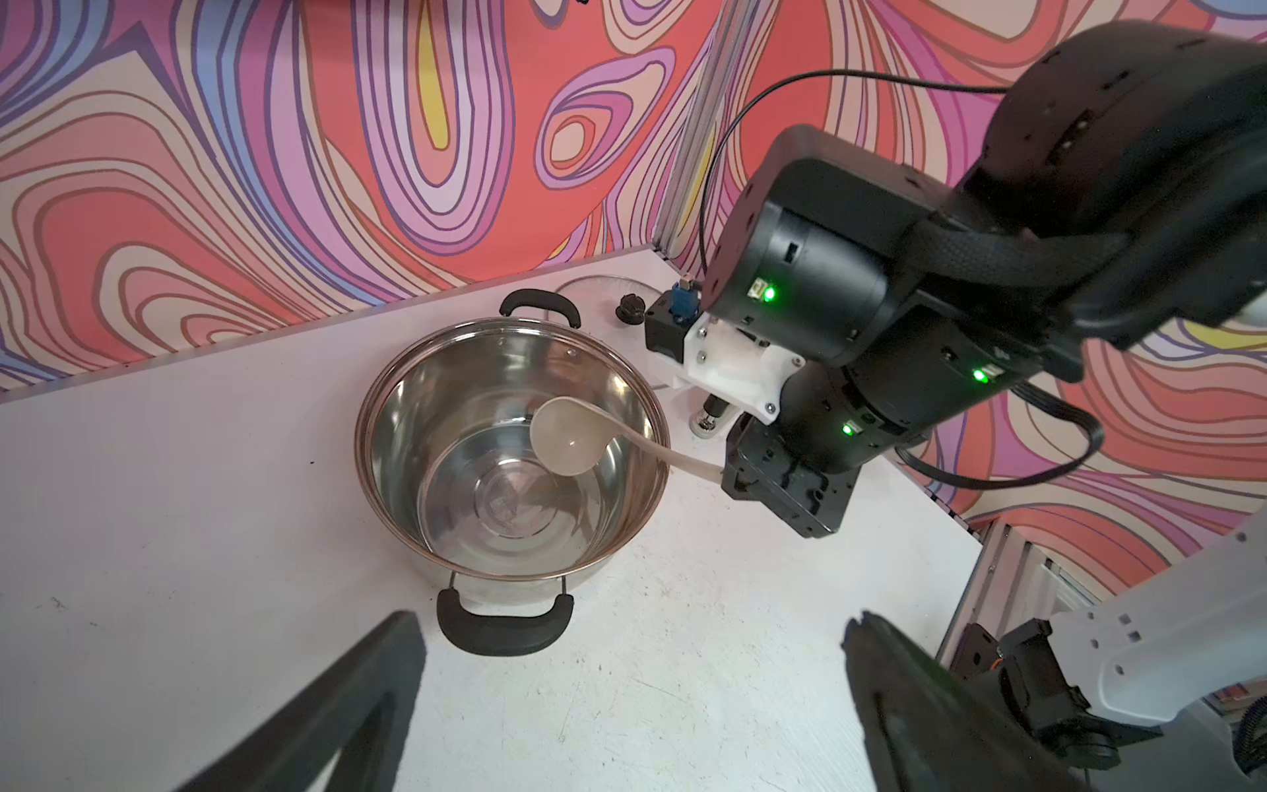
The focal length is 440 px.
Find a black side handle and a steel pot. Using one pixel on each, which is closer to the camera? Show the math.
Black side handle: pixel (534, 298), depth ~ 48.8 cm
Steel pot: pixel (512, 529), depth ~ 44.0 cm
Depths: 44.0 < 48.8
Closer: steel pot
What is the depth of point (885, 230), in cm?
14.6
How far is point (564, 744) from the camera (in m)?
0.343
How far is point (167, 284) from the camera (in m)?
0.448
